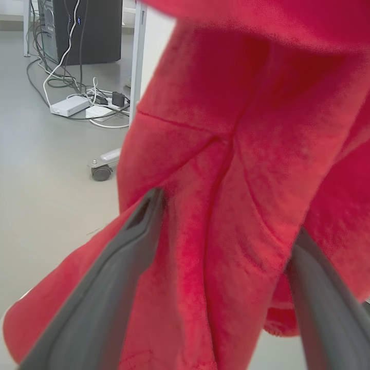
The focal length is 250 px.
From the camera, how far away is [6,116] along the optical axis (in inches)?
44.57

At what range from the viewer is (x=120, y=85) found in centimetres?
167.3

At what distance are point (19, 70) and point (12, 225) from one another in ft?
4.21

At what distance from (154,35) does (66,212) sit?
568mm

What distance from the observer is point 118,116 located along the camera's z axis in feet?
4.21

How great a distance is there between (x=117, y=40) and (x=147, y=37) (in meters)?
1.46

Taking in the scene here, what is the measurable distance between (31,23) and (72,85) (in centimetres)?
70.9

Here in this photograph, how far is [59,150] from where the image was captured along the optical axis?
1.00 meters

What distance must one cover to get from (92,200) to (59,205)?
0.09 meters

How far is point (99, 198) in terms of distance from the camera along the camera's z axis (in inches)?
32.39

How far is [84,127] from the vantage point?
116.3 cm

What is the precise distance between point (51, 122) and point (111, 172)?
0.48 metres

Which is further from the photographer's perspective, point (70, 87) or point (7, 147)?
point (70, 87)

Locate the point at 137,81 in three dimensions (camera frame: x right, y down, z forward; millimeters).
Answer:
(-154, -338, 836)

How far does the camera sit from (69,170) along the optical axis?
0.91m

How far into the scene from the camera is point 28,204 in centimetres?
76.6

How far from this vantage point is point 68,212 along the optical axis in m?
0.76

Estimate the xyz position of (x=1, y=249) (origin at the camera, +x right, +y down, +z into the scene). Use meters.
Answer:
(-0.440, 0.154, 0.645)

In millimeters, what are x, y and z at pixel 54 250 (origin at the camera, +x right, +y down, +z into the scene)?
(-320, 164, 658)
